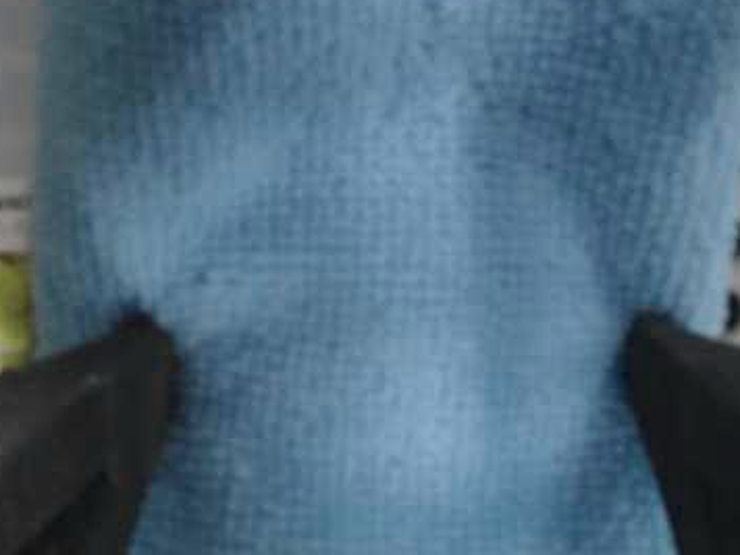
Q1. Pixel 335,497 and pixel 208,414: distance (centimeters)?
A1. 1.8 cm

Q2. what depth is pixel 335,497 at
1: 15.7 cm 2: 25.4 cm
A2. 1: 15.7 cm

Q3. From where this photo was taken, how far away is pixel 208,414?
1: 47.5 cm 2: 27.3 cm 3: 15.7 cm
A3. 3: 15.7 cm

